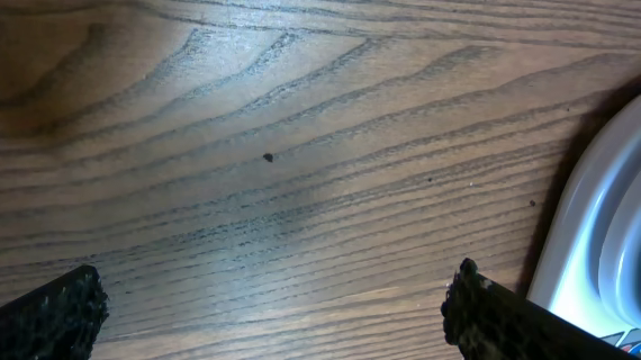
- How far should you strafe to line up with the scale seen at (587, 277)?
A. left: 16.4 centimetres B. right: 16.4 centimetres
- B
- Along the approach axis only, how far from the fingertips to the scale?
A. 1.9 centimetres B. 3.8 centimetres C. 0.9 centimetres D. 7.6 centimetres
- D
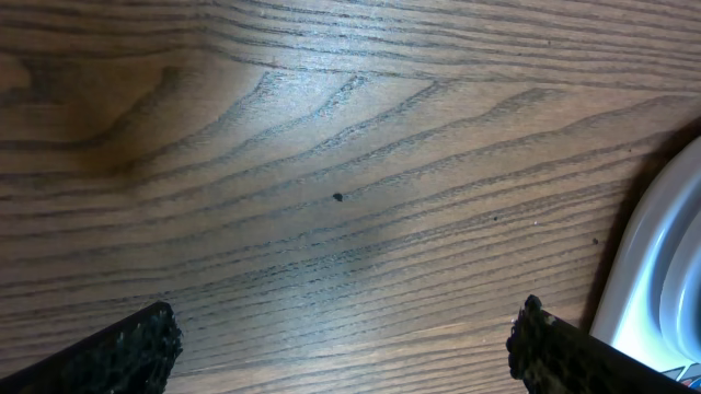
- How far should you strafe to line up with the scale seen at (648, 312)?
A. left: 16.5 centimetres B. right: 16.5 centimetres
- B
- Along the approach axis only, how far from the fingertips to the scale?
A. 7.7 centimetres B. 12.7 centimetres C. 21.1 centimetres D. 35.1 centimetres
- A
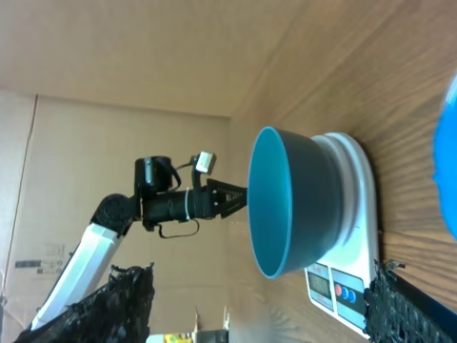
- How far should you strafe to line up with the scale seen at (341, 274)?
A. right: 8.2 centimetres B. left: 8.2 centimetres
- A
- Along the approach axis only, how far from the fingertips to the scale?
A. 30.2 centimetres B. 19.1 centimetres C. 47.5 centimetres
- B
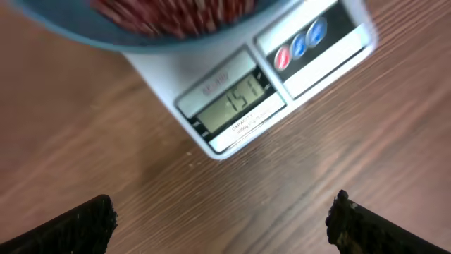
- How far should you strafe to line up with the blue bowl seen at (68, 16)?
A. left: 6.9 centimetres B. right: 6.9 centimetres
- A
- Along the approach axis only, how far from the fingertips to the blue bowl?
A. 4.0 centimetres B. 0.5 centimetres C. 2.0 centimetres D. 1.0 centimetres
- A
